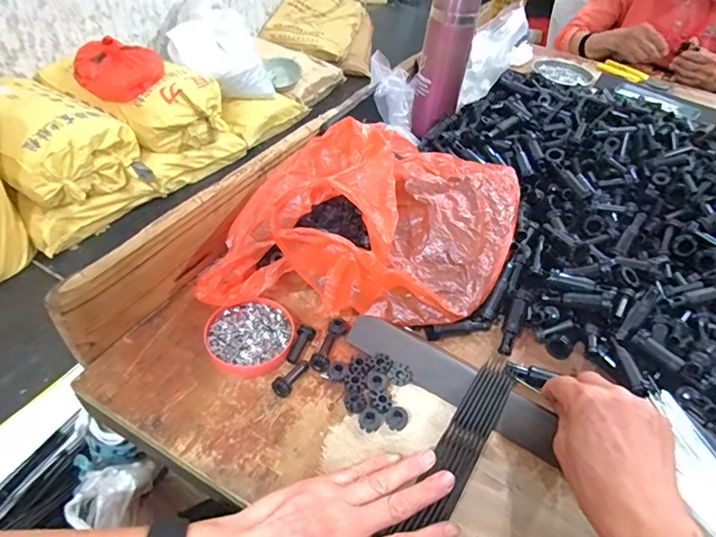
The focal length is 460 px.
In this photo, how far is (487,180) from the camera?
1.665 feet

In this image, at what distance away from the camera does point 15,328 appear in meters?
1.406

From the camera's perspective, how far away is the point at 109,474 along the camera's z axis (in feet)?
1.532

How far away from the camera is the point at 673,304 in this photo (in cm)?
46.3

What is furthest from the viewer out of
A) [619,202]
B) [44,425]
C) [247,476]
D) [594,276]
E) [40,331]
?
[40,331]

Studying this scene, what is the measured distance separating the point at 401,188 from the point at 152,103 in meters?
1.598

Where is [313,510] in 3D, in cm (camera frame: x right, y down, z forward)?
(-3.1, 16.8, 32.1)

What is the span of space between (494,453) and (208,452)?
237 mm

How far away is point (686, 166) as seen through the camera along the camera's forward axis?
0.563 meters

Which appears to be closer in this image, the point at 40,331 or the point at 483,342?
the point at 483,342

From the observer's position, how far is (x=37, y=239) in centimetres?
157.4

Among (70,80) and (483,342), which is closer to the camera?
(483,342)

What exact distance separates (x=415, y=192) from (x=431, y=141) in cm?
19.7

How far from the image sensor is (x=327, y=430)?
392 mm

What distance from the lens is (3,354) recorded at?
1.354 m

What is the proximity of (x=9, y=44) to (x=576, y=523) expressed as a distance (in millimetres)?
2298

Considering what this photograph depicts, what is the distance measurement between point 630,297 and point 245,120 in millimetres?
2050

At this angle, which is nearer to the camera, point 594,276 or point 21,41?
point 594,276

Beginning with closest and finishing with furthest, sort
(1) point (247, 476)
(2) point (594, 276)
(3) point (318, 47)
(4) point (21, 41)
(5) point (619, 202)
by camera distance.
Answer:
1. (1) point (247, 476)
2. (2) point (594, 276)
3. (5) point (619, 202)
4. (4) point (21, 41)
5. (3) point (318, 47)

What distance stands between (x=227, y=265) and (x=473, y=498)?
12.01 inches

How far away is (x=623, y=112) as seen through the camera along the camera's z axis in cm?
62.6

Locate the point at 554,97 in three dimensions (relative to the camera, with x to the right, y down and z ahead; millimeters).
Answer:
(306, -267, 711)

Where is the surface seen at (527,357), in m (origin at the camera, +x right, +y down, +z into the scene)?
(0.172, 0.090, 0.465)
